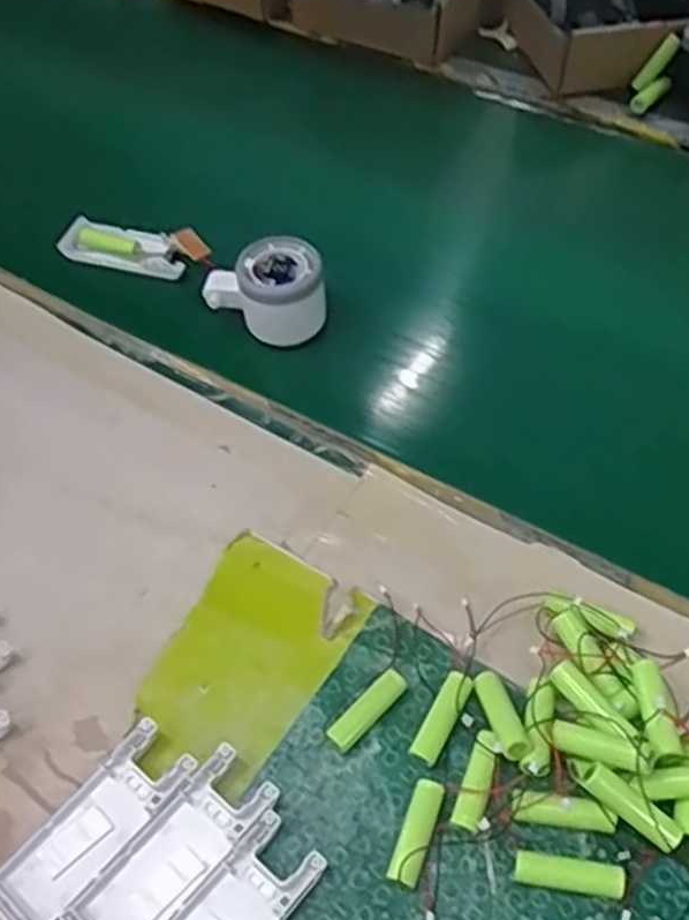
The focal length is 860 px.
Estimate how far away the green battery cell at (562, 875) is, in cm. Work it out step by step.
Edge pixels: (514, 864), (626, 885)
True span ≈ 5.3 cm
Apparent span = sqrt((626 - 514)^2 + (885 - 864)^2) = 114 px
Distance from the camera = focal length * true span / apparent span = 860 * 5.3 / 114 = 40.0 cm
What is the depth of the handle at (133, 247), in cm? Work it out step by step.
Edge pixels: (58, 240), (210, 258)
True span ≈ 11.8 cm
Apparent span = sqrt((210 - 58)^2 + (258 - 240)^2) = 153 px
Distance from the camera = focal length * true span / apparent span = 860 * 11.8 / 153 = 66.3 cm
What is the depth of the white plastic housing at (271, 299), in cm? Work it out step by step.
Edge pixels: (201, 291), (325, 291)
True span ≈ 8.8 cm
Apparent span = 325 - 201 = 124 px
Distance from the camera = focal length * true span / apparent span = 860 * 8.8 / 124 = 61.0 cm
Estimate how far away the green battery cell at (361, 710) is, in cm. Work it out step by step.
Edge pixels: (402, 675), (333, 744)
True span ≈ 5.0 cm
Apparent span = sqrt((402 - 333)^2 + (744 - 675)^2) = 98 px
Distance from the camera = focal length * true span / apparent span = 860 * 5.0 / 98 = 43.9 cm
